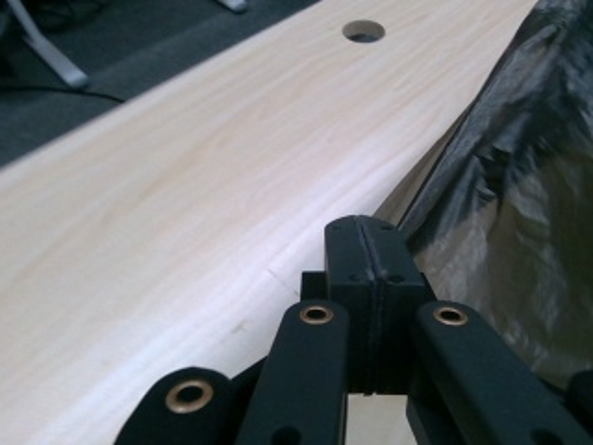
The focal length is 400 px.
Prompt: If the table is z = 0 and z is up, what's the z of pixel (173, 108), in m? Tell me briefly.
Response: It's 0.000 m up.

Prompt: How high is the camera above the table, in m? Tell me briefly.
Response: The camera is at 0.262 m.

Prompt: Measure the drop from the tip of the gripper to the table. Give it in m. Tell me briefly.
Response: The tips are 0.164 m up.

